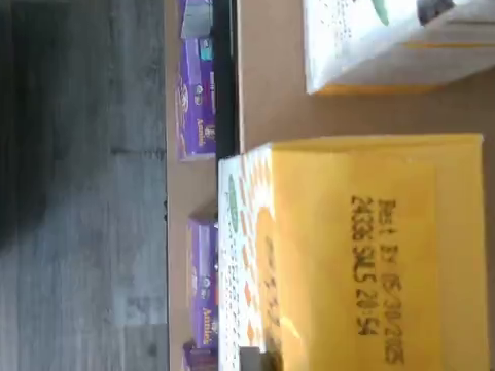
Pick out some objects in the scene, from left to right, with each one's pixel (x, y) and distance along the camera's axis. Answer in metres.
1. purple box: [196, 103]; 0.726 m
2. purple box: [202, 236]; 0.708 m

